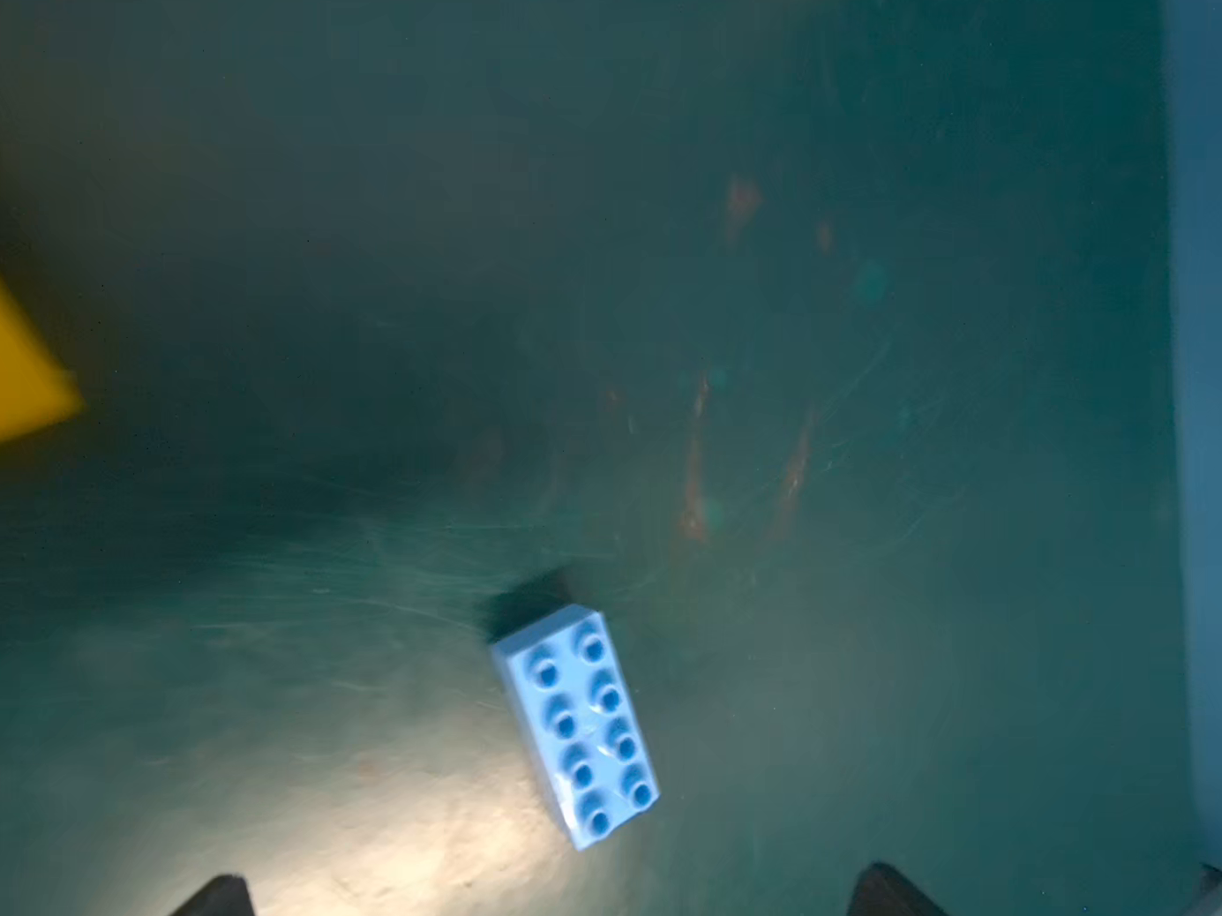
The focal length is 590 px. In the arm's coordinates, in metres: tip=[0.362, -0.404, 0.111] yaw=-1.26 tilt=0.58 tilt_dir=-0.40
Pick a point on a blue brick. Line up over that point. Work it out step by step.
Blue brick: at (559, 667)
Spot straight below the gripper: (420, 698)
Error right in the picture ≈ 0.038 m
Error up in the picture ≈ 0.010 m
Picture right, in the arm's axes = (cos(yaw), sin(yaw)) = (cos(-1.26), sin(-1.26)) = (0.306, -0.952)
Picture up, in the arm's axes = (-sin(yaw), cos(yaw)) = (0.952, 0.306)
Move = error right × picture right + error up × picture up = 0.038 × (0.306, -0.952) + 0.010 × (0.952, 0.306) = (0.021, -0.033) m
Target = tip + move = (0.362, -0.404) + (0.021, -0.033) = (0.383, -0.437) m
Distance to move = √(0.021² + (-0.033)²) = 0.039 m
Already lined up (within 0.02 m)? 0.039 ≥ 0.02, so no
